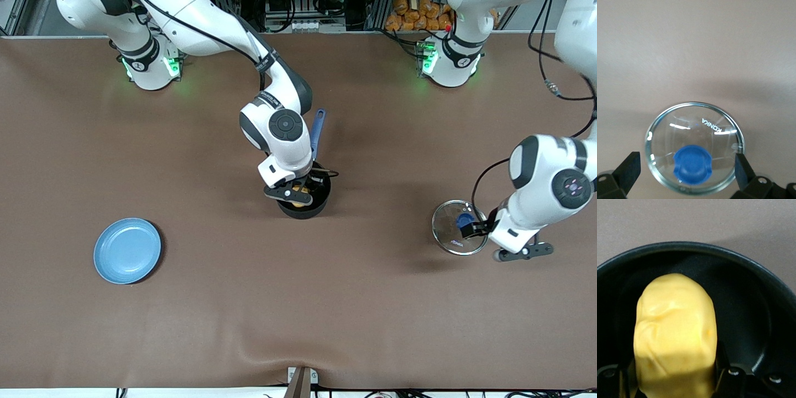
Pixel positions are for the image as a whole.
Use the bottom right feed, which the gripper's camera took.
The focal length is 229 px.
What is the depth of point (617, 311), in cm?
18.1
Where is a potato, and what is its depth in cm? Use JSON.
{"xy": [674, 314], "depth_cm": 11.8}
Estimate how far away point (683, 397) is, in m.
0.112
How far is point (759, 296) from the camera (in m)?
0.188
